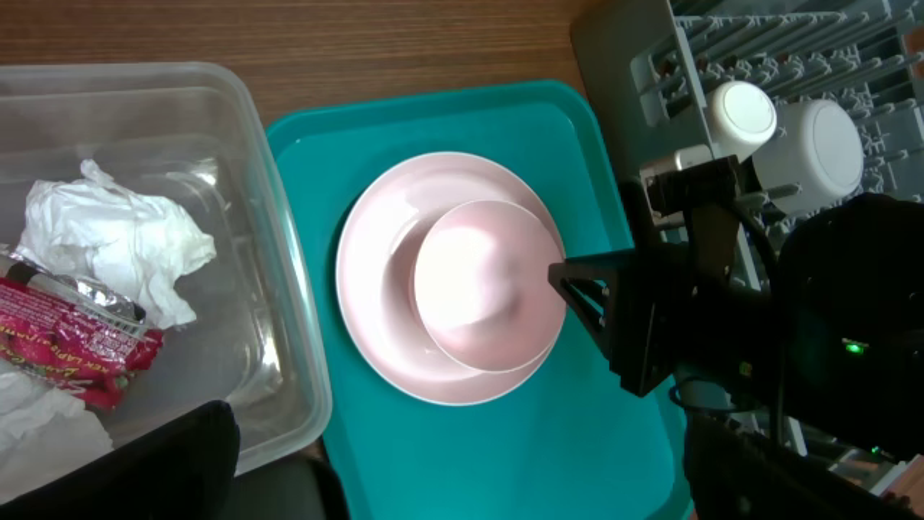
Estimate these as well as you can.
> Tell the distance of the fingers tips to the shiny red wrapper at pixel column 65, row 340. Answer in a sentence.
The gap between the jaw tips and the shiny red wrapper at pixel column 65, row 340 is about 23.6 centimetres.
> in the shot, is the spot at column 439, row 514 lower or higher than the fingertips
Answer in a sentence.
The spot at column 439, row 514 is lower in the shot.
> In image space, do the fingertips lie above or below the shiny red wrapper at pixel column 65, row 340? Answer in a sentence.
In the picture, the fingertips are below the shiny red wrapper at pixel column 65, row 340.
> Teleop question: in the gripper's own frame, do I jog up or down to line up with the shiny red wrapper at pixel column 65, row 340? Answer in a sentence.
In the tool frame, pointing straight at the shiny red wrapper at pixel column 65, row 340 requires the gripper to move down.
